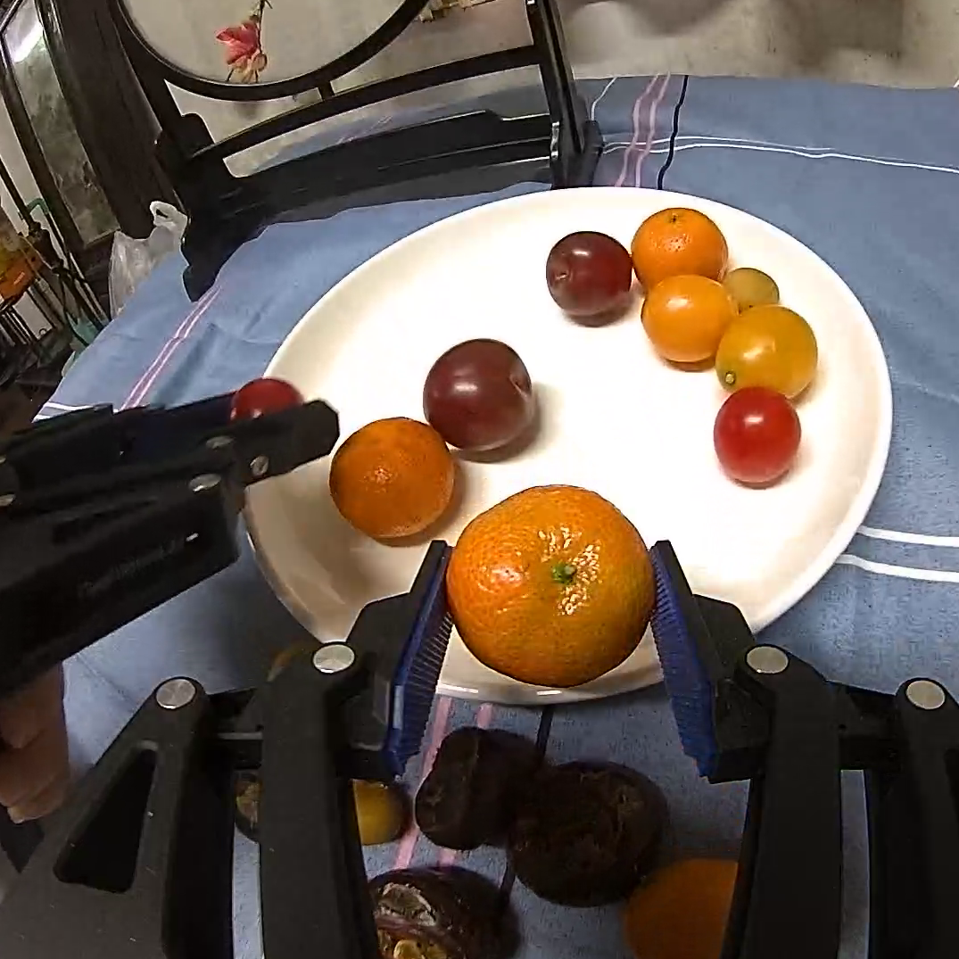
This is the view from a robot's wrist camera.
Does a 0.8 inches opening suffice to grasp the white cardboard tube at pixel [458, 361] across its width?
I don't see the white cardboard tube anywhere in the frame.
Where in the image do you see a tangerine, and how far from the camera (in inches)?
[550, 582], 4 inches
Give a pixel on a white plate, and its distance along the optical axis in inches.
[836, 363], 7 inches
